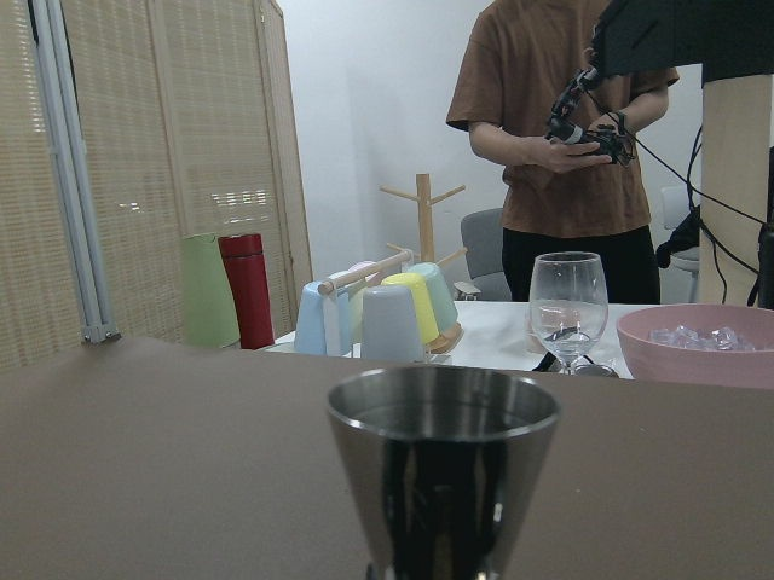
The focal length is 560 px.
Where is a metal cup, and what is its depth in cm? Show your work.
Location: (442, 444)
Endpoints: (347, 473), (538, 473)
Size in pixels = 538 - 347 = 191 px
Real size ≈ 4.3 cm
Distance = focal length × real size / size in pixels = 560 × 4.3 / 191 = 12.6 cm
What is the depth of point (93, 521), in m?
0.33
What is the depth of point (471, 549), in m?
0.12
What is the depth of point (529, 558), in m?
0.27
